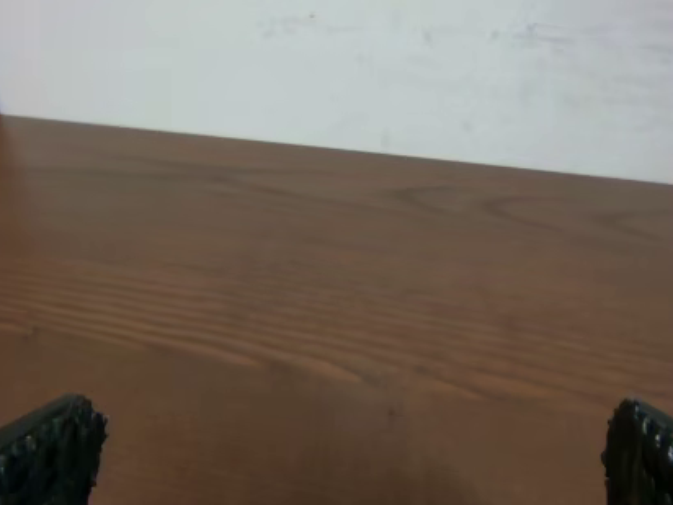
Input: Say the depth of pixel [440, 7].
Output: 51.8 centimetres.
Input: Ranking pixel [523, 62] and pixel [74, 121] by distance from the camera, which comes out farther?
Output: Pixel [74, 121].
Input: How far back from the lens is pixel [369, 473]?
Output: 27.2 centimetres.
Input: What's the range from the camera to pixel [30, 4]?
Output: 59.6 centimetres.
